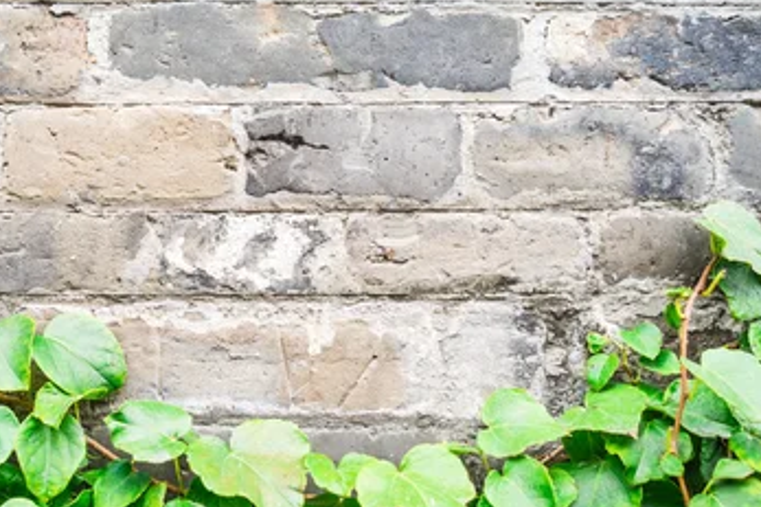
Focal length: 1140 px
the green leaf at (257,466) length estimate:
9.0 centimeters.
measured distance the gray brick at (711,51) to the green leaf at (257,466):
52.1 centimeters.
range to the gray brick at (711,51):
97.7 centimeters.
